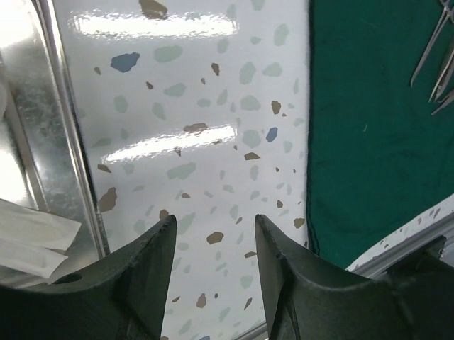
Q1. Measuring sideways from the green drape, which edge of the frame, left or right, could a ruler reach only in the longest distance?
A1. Left.

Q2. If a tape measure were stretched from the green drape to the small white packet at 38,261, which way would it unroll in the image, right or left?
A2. Left.

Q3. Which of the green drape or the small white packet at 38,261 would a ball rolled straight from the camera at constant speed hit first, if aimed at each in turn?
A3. The small white packet.

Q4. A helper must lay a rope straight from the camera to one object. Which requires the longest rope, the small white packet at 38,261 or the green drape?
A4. The green drape.

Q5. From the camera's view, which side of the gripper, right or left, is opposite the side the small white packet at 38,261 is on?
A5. Right.

